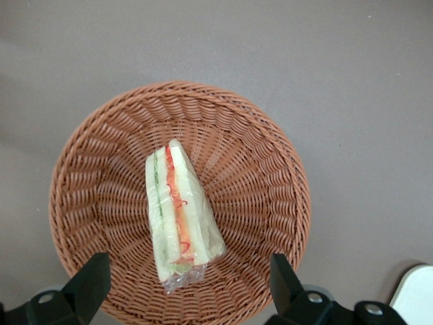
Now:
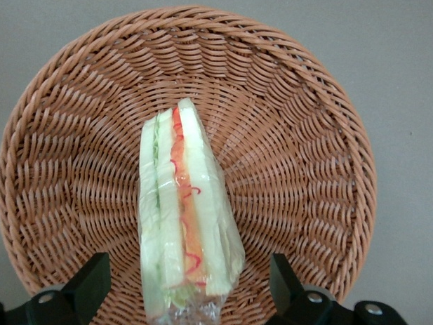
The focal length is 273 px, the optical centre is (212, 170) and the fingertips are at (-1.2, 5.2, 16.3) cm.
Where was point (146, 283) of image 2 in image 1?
[158, 261]
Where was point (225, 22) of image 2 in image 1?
[195, 89]
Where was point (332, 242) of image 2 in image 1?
[286, 229]
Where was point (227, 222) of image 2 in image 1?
[208, 221]
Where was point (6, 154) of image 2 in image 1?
[55, 189]
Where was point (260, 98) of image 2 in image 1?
[226, 132]
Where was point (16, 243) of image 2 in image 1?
[65, 250]
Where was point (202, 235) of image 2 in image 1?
[189, 230]
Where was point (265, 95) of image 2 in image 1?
[230, 130]
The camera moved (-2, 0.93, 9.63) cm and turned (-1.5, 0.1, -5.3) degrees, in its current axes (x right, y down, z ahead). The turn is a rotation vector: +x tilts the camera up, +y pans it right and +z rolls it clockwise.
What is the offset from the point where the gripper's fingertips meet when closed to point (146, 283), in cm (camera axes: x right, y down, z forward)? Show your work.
Match in image 1: (158, 261)
Lens distortion: small
Without the rotation = (158, 261) rotated by (1.5, -0.1, 5.3) degrees = (150, 248)
Disparity in y = 248 − 283 = -35 px
Pixels from centre = 248 − 170 = 78 px
Depth = (focal length × move down − pixels from centre × move ahead) / disparity = (273 × 0.93 − 78 × 9.63) / (-35) = (253.89 − 751.14) / (-35) = -497.25 / (-35) = 14.2 cm
Right of the camera = (x − centre x) × depth / focal length = (146 − 212) × 14.2 / 273 = -3.4 cm
Down from the camera = (y − centre y) × depth / focal length = (283 − 170) × 14.2 / 273 = 5.9 cm
From the fingertips = (right, down, depth) − fingertips = (-3.4, 5.9, 14.2) − (-1.2, 5.2, 16.3) = (-2.2, 0.7, -2.1) cm
Between the fingers? maybe
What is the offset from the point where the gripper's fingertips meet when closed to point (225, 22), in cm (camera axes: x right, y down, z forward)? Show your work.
Match in image 1: (195, 89)
Lens distortion: small
Without the rotation = (195, 89) rotated by (1.5, -0.1, 5.3) degrees = (202, 80)
Disparity in y = 80 − 22 = 58 px
Pixels from centre = 80 − 170 = -90 px
Depth = (focal length × move down − pixels from centre × move ahead) / disparity = (273 × 0.93 − (-90) × 9.63) / 58 = (253.89 − (-866.7)) / 58 = 1120.59 / 58 = 19.3 cm
Right of the camera = (x − centre x) × depth / focal length = (225 − 212) × 19.3 / 273 = 0.9 cm
Down from the camera = (y − centre y) × depth / focal length = (22 − 170) × 19.3 / 273 = -10.5 cm
From the fingertips = (right, down, depth) − fingertips = (0.9, -10.5, 19.3) − (-1.2, 5.2, 16.3) = (2.1, -15.7, 3.0) cm
Between the fingers? no
